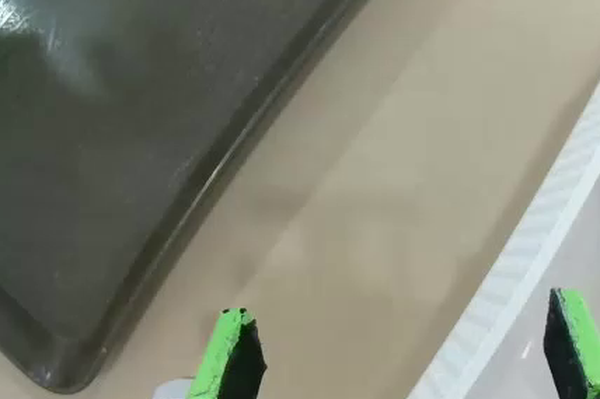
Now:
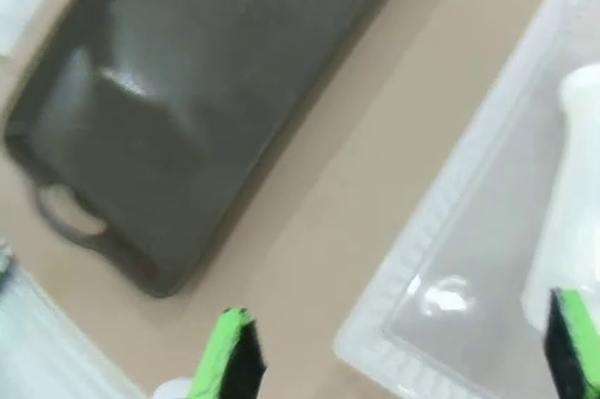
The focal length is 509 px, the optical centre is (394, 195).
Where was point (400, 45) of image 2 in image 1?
[419, 25]
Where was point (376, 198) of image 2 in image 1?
[378, 250]
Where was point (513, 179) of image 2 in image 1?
[563, 232]
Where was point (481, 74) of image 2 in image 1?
[528, 82]
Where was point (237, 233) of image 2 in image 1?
[165, 291]
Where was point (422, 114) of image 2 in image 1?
[448, 130]
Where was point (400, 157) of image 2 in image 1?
[415, 192]
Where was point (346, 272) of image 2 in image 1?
[333, 355]
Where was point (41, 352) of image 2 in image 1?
out of view
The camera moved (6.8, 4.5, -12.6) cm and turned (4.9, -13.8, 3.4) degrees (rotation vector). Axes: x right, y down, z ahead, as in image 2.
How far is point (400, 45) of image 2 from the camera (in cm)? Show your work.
In image 1: (419, 25)
Lens distortion: too large to triangulate
Depth ~ 38.6 cm
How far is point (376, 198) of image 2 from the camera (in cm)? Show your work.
In image 1: (378, 250)
Lens distortion: small
Corrected for the turn = (378, 250) rotated by (-4.9, 13.8, -3.4) degrees = (508, 294)
Shift in x = 508 - 376 = 132 px
Pixels from centre = 508 - 394 = 114 px
Depth = (focal length * move right - pixels from centre * move ahead) / shift = (509 * 6.8 - 114 * (-12.6)) / 132 = (3461.2 - (-1436.4)) / 132 = 4897.6 / 132 = 37.1 cm
